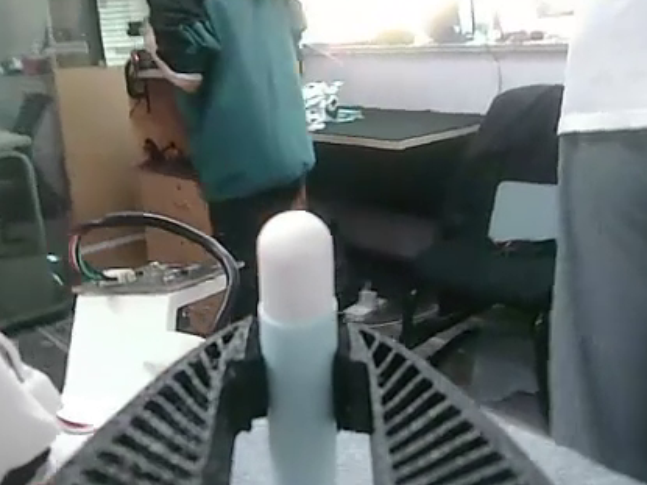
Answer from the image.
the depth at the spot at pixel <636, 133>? 65.2cm
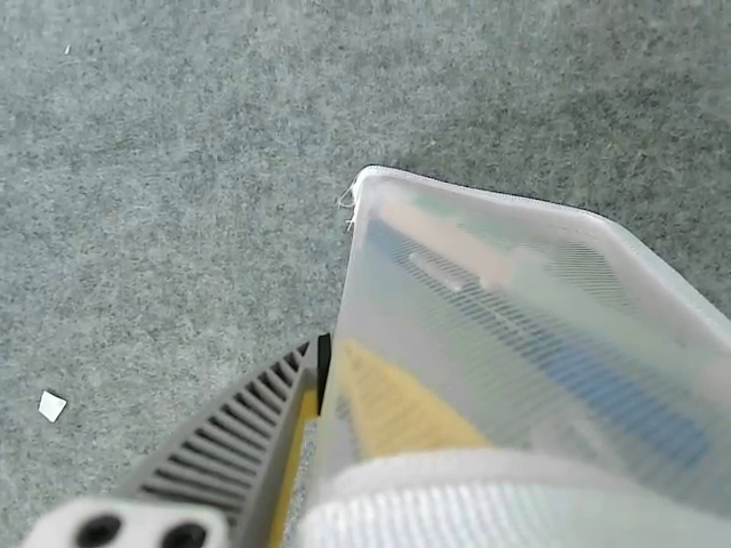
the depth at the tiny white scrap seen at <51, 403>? 26.3cm
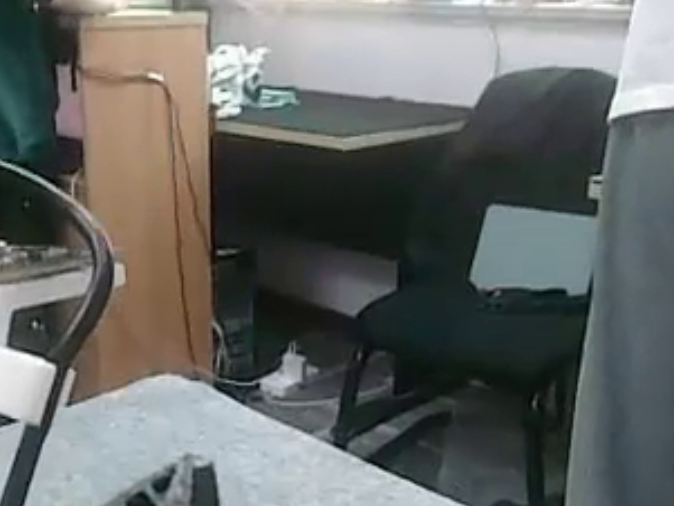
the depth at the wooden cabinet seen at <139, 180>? 186.1cm
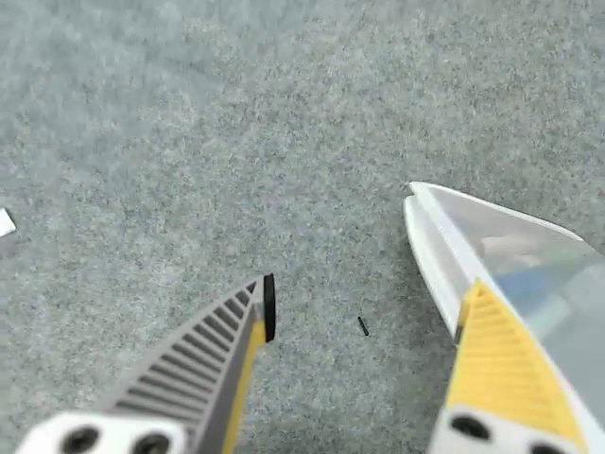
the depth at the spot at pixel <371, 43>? 27.0cm
